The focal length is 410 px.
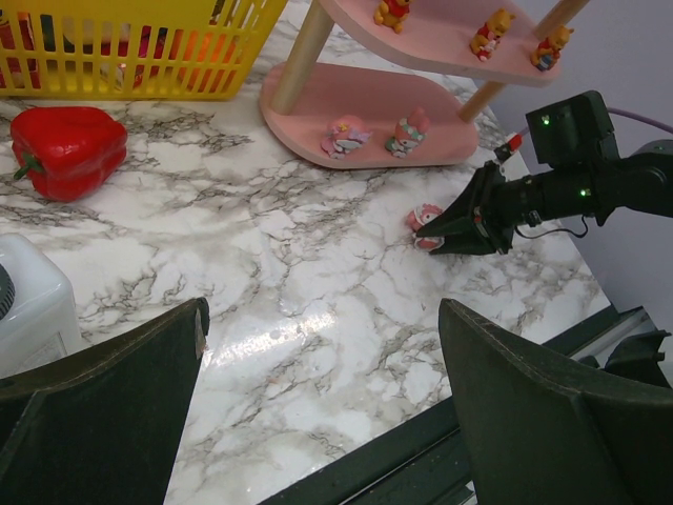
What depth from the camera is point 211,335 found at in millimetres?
391

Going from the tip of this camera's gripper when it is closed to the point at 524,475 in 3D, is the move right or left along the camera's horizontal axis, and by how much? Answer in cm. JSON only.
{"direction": "right", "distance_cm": 4.4}

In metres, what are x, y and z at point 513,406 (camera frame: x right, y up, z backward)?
(0.037, -0.032, -0.087)

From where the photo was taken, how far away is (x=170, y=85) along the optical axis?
0.459 meters

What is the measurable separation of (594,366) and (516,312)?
159 millimetres

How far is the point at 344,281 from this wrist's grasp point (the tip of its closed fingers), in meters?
0.339

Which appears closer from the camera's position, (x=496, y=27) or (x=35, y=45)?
(x=35, y=45)

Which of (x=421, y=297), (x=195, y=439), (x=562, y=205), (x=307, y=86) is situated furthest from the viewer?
(x=307, y=86)

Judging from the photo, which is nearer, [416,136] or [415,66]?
[415,66]

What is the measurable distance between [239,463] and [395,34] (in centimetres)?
42.7

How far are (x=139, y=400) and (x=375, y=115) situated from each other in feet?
1.890

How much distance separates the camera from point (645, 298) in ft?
2.391

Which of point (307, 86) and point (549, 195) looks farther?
point (307, 86)

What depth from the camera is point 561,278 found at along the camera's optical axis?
691 mm

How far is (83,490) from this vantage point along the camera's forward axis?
7.9cm

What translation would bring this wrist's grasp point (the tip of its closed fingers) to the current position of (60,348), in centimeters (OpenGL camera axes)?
(-17.2, -3.9, -11.1)

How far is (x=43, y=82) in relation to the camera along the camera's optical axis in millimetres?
394

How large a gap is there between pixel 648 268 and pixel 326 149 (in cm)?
61.1

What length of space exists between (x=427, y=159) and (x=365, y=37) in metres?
0.263

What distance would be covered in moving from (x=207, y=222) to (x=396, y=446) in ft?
1.015

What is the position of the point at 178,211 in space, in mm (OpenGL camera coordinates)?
(-169, 48, -431)

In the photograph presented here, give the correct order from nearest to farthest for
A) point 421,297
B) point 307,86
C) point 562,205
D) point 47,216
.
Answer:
point 47,216 < point 562,205 < point 421,297 < point 307,86

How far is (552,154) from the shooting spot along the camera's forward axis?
1.420 feet

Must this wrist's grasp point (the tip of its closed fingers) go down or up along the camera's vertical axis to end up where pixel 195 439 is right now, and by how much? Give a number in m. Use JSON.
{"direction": "down", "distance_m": 0.135}

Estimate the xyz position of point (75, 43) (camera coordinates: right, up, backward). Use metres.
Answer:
(-0.239, 0.194, -0.369)

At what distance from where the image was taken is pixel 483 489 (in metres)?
0.106

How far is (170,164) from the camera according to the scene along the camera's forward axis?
45.2 cm
